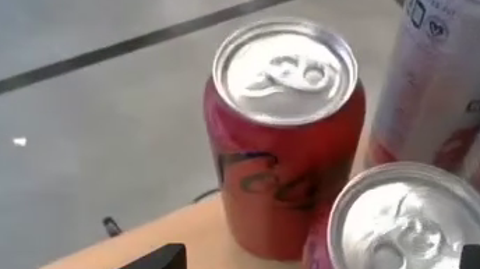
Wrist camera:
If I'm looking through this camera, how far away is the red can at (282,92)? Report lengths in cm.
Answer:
16.3cm
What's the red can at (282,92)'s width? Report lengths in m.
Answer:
0.058m
